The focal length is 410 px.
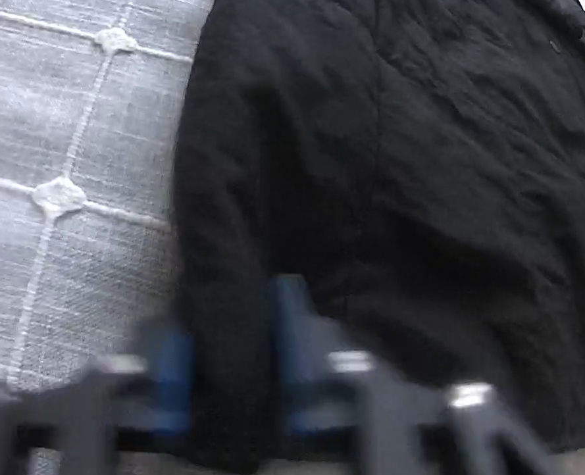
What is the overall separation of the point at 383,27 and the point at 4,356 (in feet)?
0.68

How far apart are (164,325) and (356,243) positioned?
6.6 centimetres

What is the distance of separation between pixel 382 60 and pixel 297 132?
7.6 cm

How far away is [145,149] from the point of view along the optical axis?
0.441ft

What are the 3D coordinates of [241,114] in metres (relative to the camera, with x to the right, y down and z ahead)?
(-0.014, -0.035, 0.110)

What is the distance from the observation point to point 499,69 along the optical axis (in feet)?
0.76

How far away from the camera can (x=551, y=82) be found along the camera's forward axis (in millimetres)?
278

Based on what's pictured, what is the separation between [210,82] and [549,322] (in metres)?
0.19

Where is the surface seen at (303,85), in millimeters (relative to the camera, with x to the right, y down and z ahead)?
(5, -50, 128)

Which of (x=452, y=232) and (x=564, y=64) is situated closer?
(x=452, y=232)

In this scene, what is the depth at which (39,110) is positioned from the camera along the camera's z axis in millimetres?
120

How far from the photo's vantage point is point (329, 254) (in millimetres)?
122

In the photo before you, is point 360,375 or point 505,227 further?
point 505,227

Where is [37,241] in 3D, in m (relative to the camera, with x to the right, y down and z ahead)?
(-0.081, 0.003, 0.110)

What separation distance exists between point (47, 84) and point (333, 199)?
11.3 centimetres

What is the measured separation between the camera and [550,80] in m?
0.28

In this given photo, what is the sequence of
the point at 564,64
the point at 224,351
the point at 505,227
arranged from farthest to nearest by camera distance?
the point at 564,64, the point at 505,227, the point at 224,351

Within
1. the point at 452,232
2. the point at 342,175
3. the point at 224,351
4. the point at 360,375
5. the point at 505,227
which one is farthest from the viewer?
the point at 505,227

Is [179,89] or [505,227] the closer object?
[179,89]

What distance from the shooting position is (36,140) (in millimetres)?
117

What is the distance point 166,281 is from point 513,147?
199 mm

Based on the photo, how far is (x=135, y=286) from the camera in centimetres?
12.1

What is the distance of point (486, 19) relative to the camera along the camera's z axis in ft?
0.84
